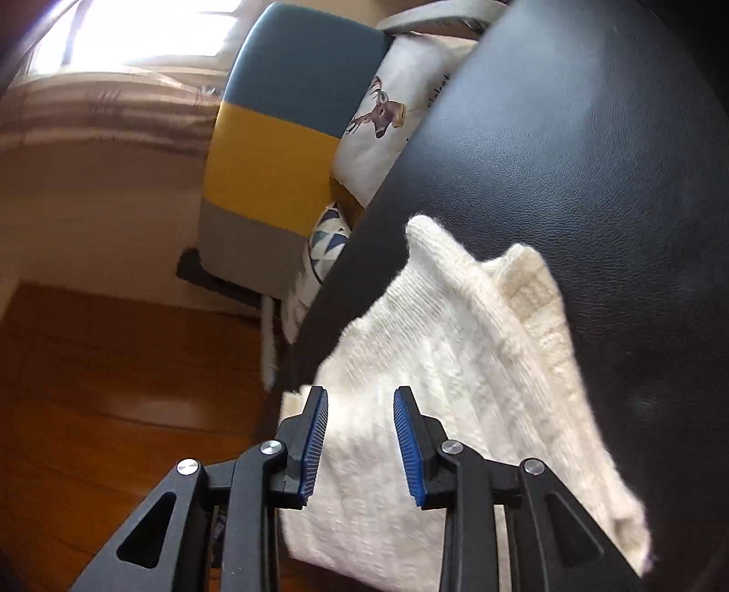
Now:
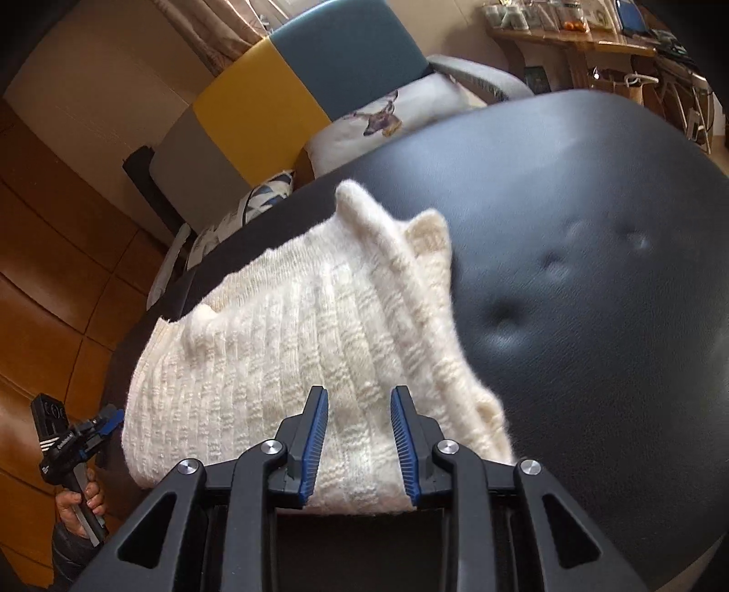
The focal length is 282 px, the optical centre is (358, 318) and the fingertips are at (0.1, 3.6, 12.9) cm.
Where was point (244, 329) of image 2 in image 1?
[366, 433]
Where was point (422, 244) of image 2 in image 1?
[527, 302]
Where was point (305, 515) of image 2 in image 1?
out of view
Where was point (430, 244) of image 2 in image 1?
[537, 301]
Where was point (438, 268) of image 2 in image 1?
[554, 337]
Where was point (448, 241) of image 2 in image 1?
[555, 292]
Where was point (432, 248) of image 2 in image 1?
[540, 306]
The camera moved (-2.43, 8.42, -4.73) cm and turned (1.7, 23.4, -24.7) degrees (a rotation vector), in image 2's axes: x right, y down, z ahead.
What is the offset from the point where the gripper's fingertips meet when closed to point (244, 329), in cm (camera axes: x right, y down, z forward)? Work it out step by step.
Match in image 1: (366, 433)
Lens distortion: too large to triangulate
Estimated depth ≈ 24.0 cm
Right of the camera ≈ -10.3 cm
Down from the camera ≈ 1.0 cm
Offset = (right, down, depth) - fingertips = (-10.3, 1.0, 24.0) - (0.1, 3.6, 12.9) = (-10.4, -2.6, 11.1) cm
Is that point where the fingertips would close? no
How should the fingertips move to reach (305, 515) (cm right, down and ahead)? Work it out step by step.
Match in image 1: out of view, so can't triangulate
Estimated depth ≈ 16.6 cm
Right of the camera ≈ -3.8 cm
Down from the camera ≈ 14.4 cm
Offset = (right, down, depth) - fingertips = (-3.8, 14.4, 16.6) - (0.1, 3.6, 12.9) = (-3.9, 10.8, 3.7) cm
Is that point where the fingertips would close? no
